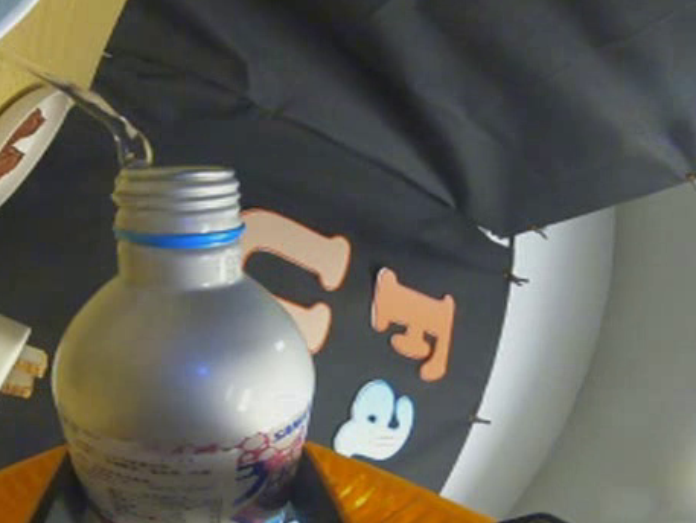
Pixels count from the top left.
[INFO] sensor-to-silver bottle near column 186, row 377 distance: 0.09 meters
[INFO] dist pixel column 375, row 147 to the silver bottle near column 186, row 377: 1.03 meters
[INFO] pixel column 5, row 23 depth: 0.11 meters
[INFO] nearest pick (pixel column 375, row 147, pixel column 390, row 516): Pixel column 390, row 516
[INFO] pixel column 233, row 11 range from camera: 0.77 meters
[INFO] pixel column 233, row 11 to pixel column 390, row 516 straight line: 0.90 meters
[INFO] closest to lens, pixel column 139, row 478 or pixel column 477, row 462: Pixel column 139, row 478
